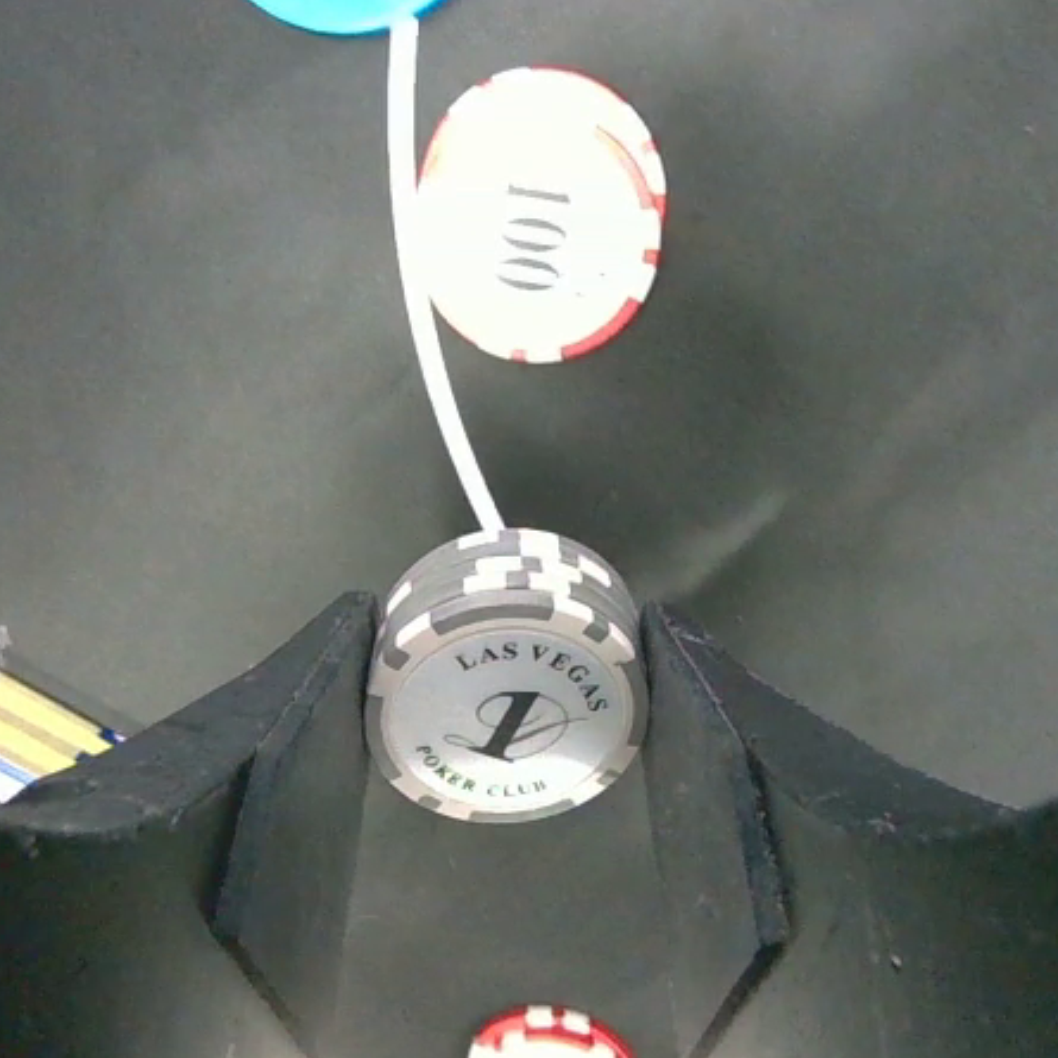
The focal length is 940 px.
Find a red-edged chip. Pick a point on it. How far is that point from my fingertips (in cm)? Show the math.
Where the fingertips would meet: pixel (509, 616), depth ≈ 14.9 cm
Red-edged chip: pixel (540, 198), depth ≈ 15.0 cm
Forward = object depth − fingertip depth = 15.0 − 14.9 = 0.1 cm
Right of the fingertips ≈ 0.5 cm
Down from the fingertips ≈ -6.7 cm
Distance = √(forward² + right² + down²) = √(0.1² + 0.5² + (-6.7)²) = 6.7 cm
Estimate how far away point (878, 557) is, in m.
0.17
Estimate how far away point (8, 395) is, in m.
0.18
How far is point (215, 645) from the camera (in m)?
0.19
